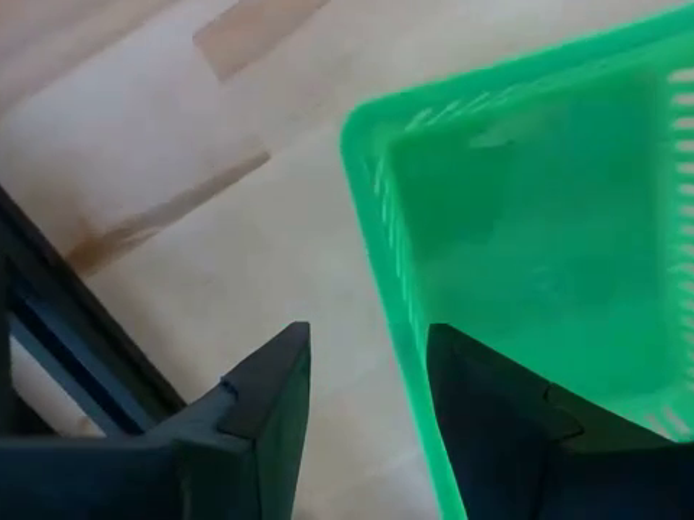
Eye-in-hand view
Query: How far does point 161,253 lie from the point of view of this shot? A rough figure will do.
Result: ~7 inches
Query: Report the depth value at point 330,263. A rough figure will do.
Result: ~7 inches
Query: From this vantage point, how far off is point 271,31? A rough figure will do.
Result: ~6 inches
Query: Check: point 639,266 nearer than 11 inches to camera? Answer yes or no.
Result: Yes
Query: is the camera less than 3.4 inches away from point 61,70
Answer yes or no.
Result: No
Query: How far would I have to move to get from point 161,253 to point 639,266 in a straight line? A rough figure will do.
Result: ~7 inches
